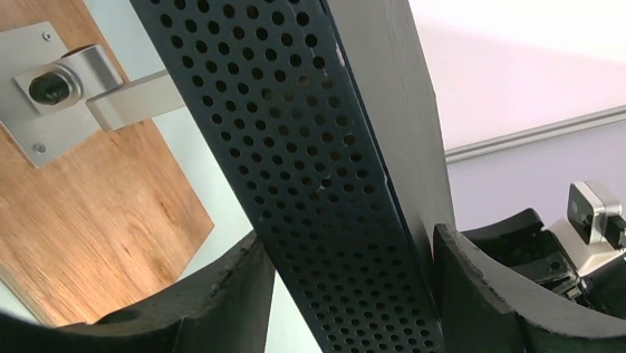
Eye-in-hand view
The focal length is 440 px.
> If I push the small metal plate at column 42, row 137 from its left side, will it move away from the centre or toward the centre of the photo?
Toward the centre.
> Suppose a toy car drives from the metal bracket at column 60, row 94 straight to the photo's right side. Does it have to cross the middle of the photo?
Yes.
